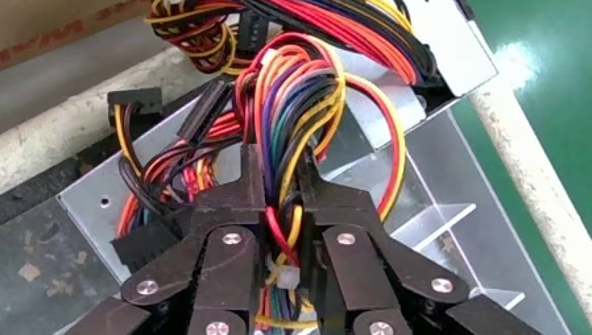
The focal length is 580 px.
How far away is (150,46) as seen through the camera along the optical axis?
1.604ft

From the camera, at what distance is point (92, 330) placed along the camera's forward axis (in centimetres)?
8.8

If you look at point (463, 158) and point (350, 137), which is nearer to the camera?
point (350, 137)

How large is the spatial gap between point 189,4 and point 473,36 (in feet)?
0.485

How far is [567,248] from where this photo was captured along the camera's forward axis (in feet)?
1.407

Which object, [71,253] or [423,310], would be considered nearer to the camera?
[423,310]

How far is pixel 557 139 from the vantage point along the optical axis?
1.783 metres

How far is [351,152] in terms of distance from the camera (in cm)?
28.5

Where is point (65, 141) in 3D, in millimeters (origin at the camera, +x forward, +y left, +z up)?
(288, 120, 13)

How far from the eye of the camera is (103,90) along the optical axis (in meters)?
0.298

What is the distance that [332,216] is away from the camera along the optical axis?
0.422ft

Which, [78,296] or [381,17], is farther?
[78,296]

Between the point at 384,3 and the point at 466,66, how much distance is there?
77 mm

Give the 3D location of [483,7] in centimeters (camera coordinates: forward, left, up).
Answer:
(173.1, -54.2, 46.9)

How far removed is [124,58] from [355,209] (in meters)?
0.395

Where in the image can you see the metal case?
(111, 201)

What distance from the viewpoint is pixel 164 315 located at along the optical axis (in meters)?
0.098

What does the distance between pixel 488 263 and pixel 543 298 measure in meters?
0.044
